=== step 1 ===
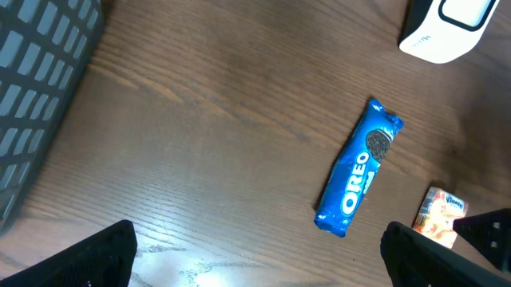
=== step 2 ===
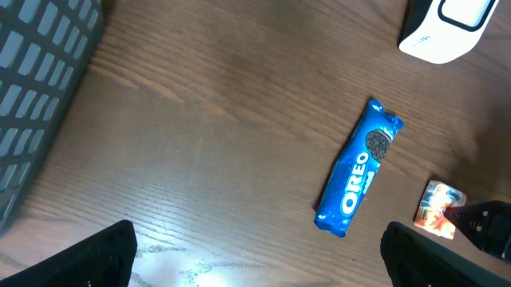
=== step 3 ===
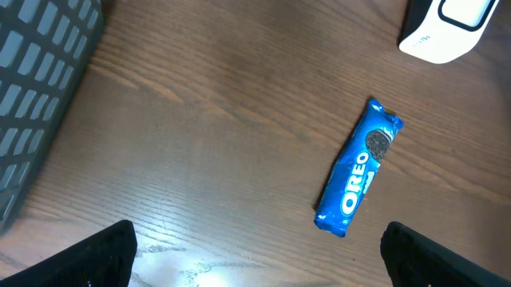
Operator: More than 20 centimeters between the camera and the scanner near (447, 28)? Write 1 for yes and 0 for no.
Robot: 1
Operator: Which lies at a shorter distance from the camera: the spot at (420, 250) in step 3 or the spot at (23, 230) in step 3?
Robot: spot at (420, 250) in step 3
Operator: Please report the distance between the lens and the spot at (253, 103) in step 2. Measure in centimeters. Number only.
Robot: 36.1
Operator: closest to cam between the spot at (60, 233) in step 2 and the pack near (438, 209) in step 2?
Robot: spot at (60, 233) in step 2
